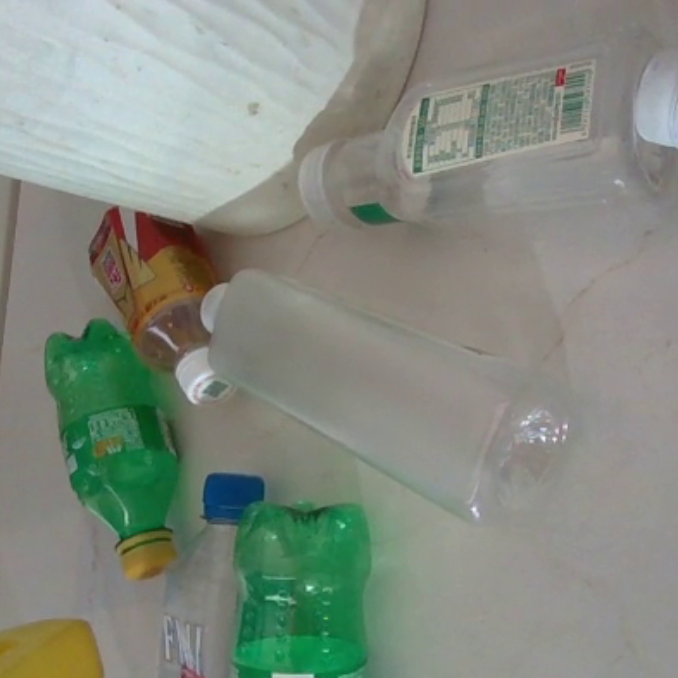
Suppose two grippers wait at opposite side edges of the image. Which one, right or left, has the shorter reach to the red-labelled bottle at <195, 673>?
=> Left.
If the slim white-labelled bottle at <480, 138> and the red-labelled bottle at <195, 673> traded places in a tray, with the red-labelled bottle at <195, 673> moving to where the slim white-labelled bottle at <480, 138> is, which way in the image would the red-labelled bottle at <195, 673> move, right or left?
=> Right.
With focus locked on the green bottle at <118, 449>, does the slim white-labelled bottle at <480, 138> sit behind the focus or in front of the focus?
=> In front of the focus.
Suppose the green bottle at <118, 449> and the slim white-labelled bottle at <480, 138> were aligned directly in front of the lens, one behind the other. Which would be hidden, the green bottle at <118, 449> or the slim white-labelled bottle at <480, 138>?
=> The green bottle.
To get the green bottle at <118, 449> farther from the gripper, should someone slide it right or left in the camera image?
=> Left.
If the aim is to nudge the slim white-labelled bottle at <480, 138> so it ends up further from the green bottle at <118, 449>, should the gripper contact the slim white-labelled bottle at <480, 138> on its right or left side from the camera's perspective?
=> Left.
